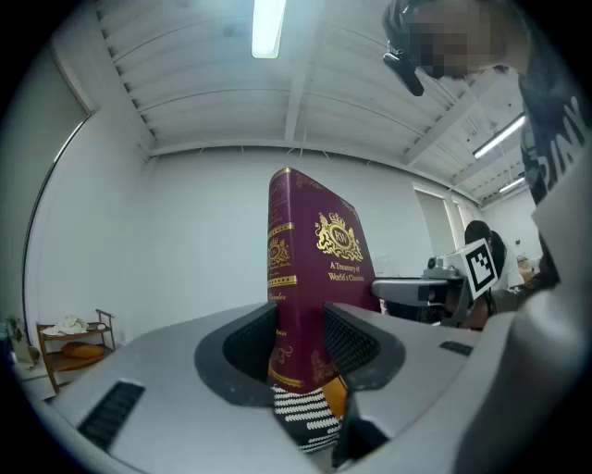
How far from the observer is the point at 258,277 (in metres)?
1.178

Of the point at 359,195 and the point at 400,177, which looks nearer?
the point at 359,195

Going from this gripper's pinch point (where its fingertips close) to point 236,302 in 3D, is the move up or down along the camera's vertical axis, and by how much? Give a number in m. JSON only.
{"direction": "down", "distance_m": 0.522}

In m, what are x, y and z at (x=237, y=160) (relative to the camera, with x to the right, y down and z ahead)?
(-0.693, -0.878, 1.434)

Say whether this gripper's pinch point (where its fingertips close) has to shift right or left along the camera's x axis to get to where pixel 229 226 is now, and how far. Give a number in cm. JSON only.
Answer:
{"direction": "left", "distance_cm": 64.2}

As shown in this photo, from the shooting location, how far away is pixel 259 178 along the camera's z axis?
55.87 inches

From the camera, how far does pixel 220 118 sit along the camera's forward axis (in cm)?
115.3

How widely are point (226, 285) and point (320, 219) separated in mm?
1253

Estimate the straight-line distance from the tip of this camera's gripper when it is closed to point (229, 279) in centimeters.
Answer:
122.6

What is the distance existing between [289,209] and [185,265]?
1.438 meters

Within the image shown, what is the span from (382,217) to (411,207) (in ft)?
2.266

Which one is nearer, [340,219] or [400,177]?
[340,219]

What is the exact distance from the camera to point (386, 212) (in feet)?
5.252

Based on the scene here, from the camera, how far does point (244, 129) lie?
1318 mm

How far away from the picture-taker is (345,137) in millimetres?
1500

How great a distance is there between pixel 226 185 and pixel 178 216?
1.930 ft

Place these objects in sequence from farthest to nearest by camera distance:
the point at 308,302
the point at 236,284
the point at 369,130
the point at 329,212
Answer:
the point at 369,130 → the point at 236,284 → the point at 329,212 → the point at 308,302

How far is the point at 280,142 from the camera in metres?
1.393

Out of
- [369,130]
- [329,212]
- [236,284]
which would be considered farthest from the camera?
[369,130]

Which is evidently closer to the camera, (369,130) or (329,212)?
(329,212)

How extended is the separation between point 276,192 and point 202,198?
152.6cm

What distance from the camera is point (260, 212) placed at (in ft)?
4.354

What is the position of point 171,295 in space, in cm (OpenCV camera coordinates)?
(-116.8, 55.7, 98.2)

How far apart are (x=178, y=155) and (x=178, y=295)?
1680mm

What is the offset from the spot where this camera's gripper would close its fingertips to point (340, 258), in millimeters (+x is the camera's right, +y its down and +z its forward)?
(35, -31, 23)

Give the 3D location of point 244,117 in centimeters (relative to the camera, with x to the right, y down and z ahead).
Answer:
(-56.8, -129.6, 119.2)

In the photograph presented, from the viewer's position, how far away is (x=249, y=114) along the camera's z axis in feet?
3.841
